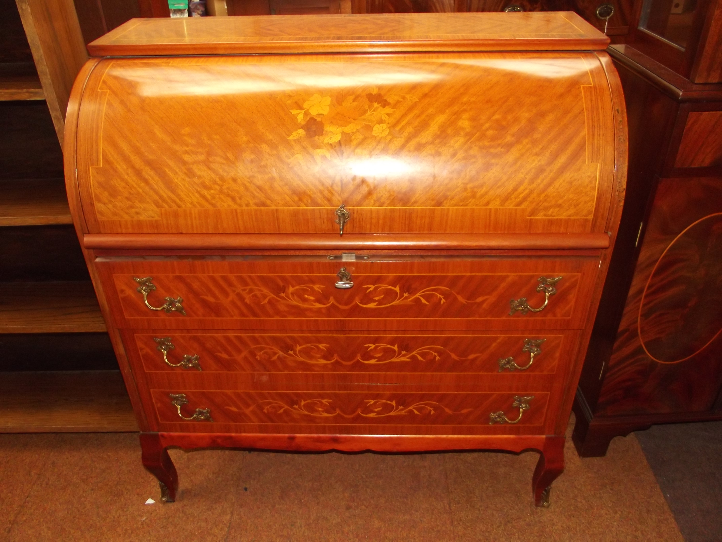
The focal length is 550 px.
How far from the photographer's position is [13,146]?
193 cm

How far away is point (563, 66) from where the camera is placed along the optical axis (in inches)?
54.7

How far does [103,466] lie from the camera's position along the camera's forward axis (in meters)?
2.08

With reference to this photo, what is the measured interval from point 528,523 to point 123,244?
1.56 m

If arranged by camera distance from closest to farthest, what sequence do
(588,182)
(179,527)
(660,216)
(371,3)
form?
1. (588,182)
2. (660,216)
3. (179,527)
4. (371,3)

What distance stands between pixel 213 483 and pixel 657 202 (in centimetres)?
175

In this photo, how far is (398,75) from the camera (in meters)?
1.39

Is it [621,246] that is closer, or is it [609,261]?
[609,261]

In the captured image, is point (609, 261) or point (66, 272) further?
point (66, 272)

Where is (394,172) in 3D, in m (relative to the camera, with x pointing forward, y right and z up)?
(1.34, 0.08, 0.24)

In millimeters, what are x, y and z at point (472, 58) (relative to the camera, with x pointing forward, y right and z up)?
(1408, 285, 543)

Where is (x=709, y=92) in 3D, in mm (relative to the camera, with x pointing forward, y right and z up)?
(1392, 884, 453)

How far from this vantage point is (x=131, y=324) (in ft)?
5.00

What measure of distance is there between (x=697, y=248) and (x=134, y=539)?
2009mm

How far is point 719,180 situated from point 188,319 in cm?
151

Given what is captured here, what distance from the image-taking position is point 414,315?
4.88 ft

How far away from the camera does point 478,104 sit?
1.36m

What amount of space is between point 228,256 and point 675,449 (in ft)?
6.04

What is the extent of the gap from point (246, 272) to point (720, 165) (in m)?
1.30

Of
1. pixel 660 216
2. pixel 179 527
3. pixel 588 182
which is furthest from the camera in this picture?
pixel 179 527

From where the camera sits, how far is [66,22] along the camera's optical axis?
1.62 metres

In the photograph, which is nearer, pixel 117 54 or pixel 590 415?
pixel 117 54

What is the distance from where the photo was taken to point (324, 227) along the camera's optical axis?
137 centimetres
